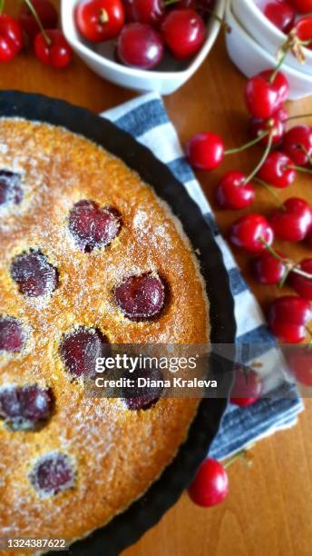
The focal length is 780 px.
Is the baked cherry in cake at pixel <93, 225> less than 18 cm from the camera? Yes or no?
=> No
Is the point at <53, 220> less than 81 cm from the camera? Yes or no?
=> Yes
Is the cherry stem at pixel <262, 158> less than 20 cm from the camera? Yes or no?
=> No
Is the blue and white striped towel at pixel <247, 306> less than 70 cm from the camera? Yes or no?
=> Yes
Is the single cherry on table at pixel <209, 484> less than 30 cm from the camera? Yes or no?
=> No
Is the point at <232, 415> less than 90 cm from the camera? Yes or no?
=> Yes
